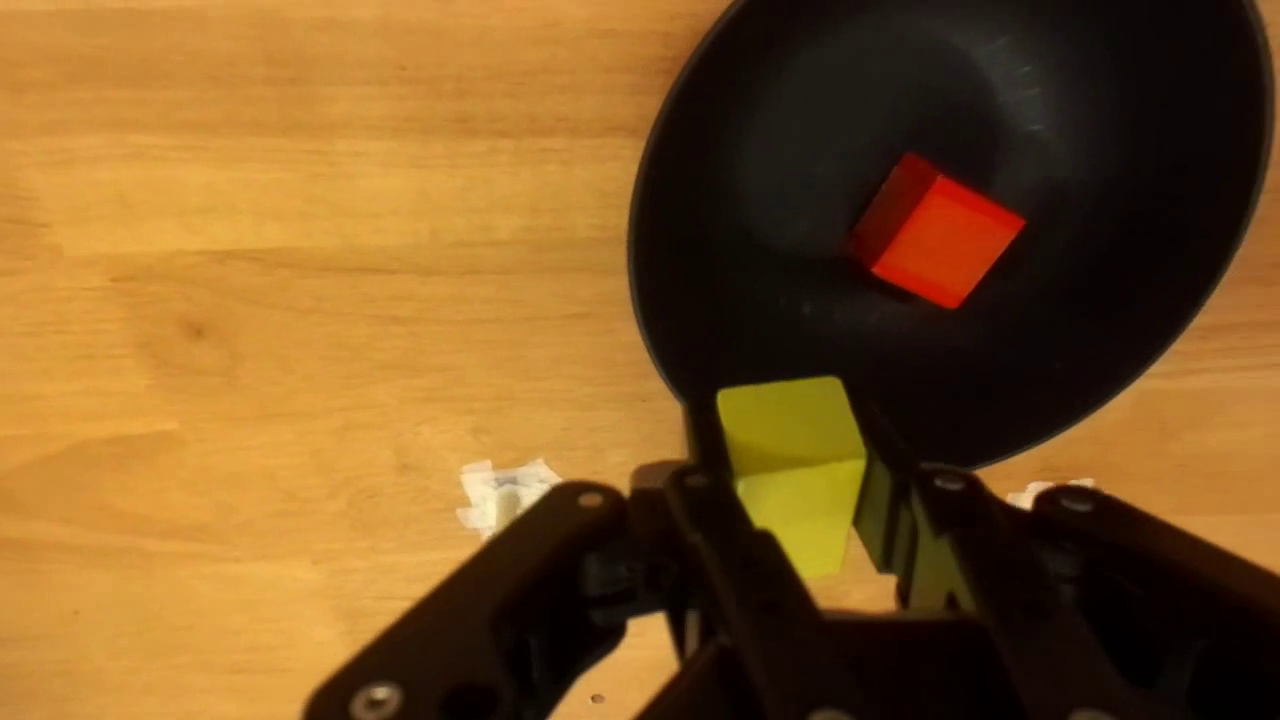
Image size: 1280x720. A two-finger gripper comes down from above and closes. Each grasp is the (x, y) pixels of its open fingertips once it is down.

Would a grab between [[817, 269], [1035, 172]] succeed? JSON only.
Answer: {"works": true}

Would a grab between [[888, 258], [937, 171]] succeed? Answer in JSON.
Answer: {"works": false, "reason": "too_narrow"}

